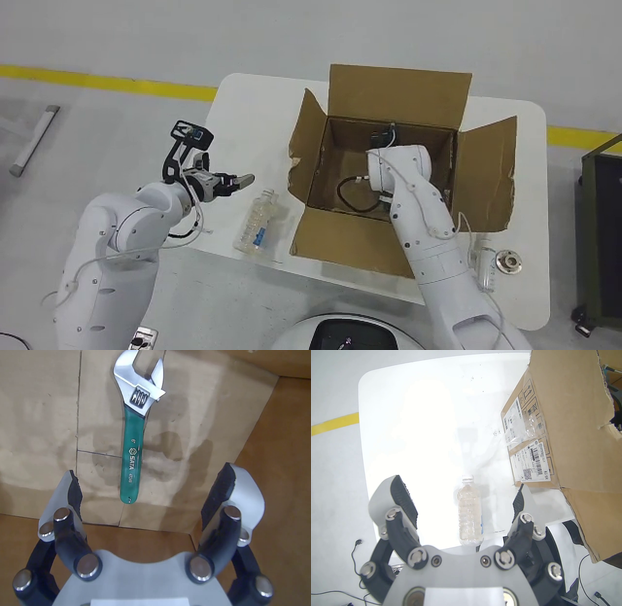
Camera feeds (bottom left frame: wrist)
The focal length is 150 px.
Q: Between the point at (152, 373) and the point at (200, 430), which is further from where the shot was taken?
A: The point at (200, 430).
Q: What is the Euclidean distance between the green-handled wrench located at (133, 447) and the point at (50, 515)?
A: 8.8 cm.
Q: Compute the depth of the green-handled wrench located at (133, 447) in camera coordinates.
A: 14.3 cm.
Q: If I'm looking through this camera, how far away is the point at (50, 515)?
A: 8.8 cm.
